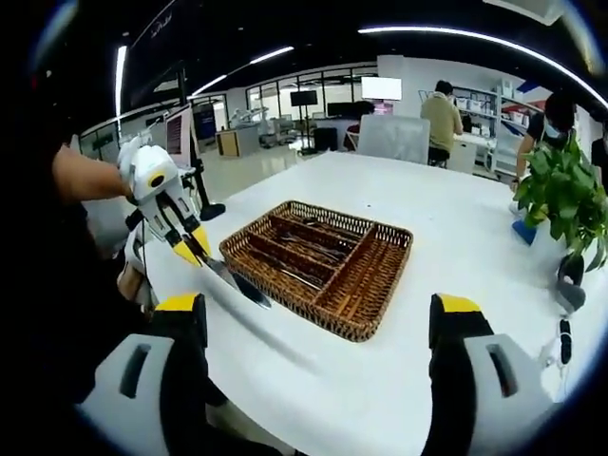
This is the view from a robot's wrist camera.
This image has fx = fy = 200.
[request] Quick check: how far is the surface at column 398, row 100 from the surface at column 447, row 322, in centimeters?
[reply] 327.4
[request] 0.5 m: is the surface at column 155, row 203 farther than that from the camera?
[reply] Nope.
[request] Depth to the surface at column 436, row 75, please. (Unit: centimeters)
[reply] 346.0
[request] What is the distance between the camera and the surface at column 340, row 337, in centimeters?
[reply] 26.0
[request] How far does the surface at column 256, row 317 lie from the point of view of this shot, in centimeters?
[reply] 29.9
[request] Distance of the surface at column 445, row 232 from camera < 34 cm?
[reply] Nope.
